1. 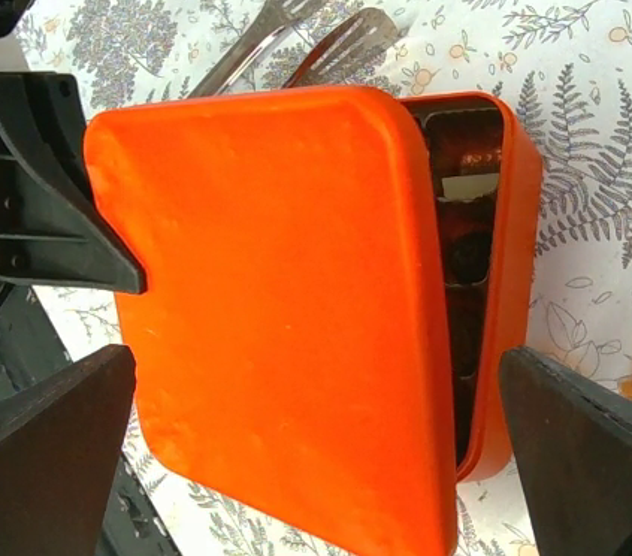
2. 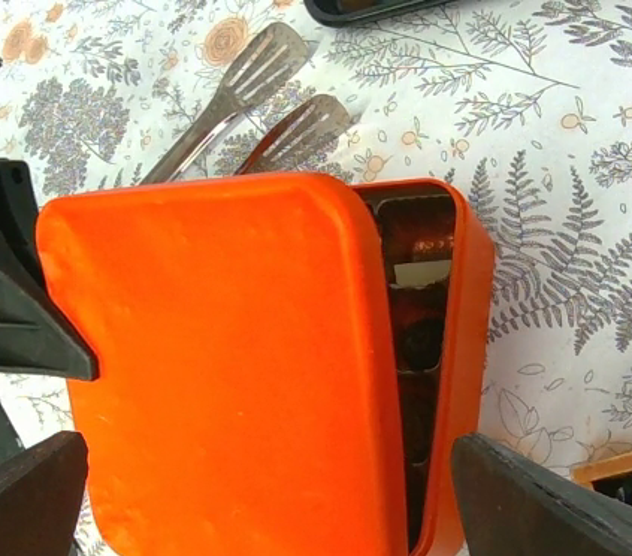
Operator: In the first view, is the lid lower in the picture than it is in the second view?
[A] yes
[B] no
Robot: B
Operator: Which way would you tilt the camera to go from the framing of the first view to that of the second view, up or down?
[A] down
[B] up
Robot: B
